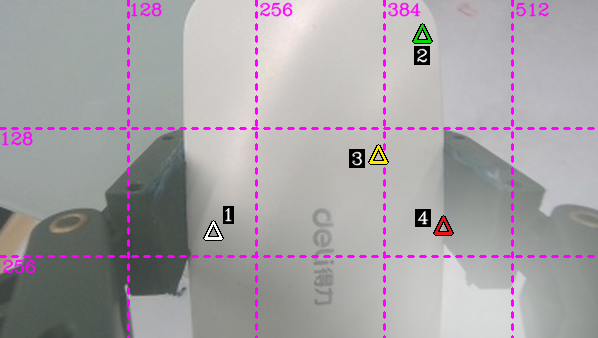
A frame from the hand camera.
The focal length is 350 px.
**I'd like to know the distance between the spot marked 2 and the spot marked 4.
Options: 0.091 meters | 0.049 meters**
0.049 meters

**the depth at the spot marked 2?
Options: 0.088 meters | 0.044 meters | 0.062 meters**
0.088 meters

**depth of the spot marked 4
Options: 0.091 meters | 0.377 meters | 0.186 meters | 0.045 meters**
0.091 meters

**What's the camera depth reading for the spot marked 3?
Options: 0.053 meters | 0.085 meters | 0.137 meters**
0.085 meters

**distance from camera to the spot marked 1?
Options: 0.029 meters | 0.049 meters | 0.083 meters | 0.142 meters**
0.083 meters

